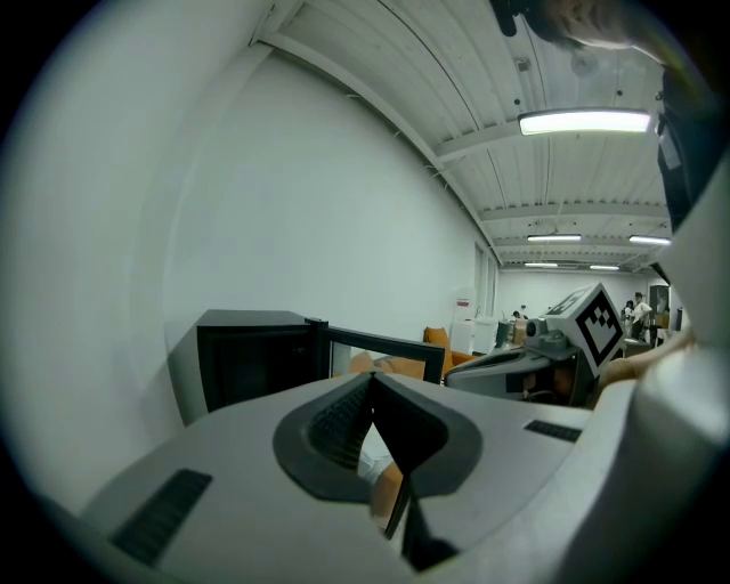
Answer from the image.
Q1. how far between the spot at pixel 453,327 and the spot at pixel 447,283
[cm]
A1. 64.7 centimetres.

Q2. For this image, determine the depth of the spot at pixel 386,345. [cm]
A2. 43.8 centimetres.

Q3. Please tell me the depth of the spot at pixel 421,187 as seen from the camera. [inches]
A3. 65.4 inches.

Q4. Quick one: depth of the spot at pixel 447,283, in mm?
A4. 2172 millimetres.

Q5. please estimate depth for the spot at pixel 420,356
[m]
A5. 0.393 metres.

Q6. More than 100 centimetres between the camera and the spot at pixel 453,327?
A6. Yes.

